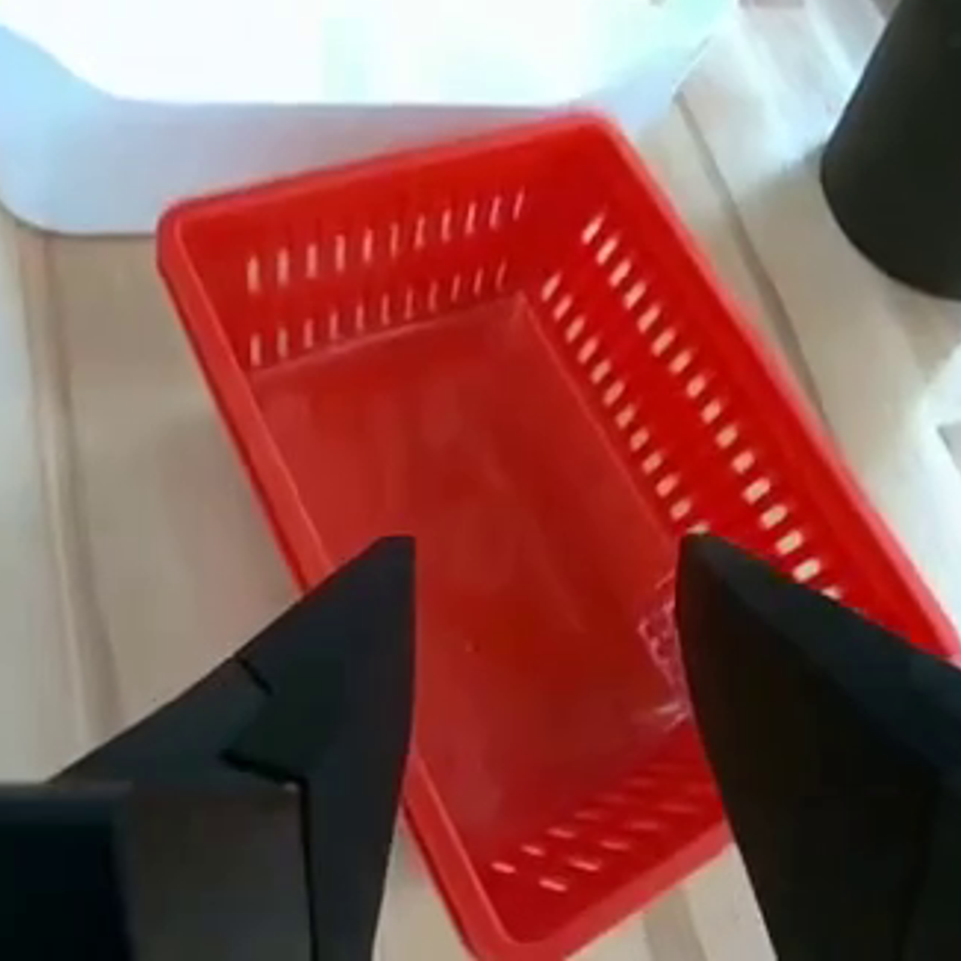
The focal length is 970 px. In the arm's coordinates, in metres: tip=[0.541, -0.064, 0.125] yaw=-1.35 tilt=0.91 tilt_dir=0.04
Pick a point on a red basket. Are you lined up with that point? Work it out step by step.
Red basket: at (532, 593)
Spot straight below the gripper: (403, 790)
Gap right in the picture: about 0.029 m
Gap up in the picture: about 0.047 m
Picture right, in the arm's axes = (cos(yaw), sin(yaw)) = (cos(-1.35), sin(-1.35)) = (0.219, -0.976)
Picture up, in the arm's axes = (-sin(yaw), cos(yaw)) = (0.976, 0.219)
Move = gap right * picture right + gap up * picture up = 0.029 * (0.219, -0.976) + 0.047 * (0.976, 0.219) = (0.052, -0.018) m
Target = tip + move = (0.541, -0.064) + (0.052, -0.018) = (0.593, -0.082) m
Length of the move = sqrt(0.052^2 + (-0.018)^2) = 0.055 m
Lined up (within 0.02 m)? 0.055 >= 0.02, so no
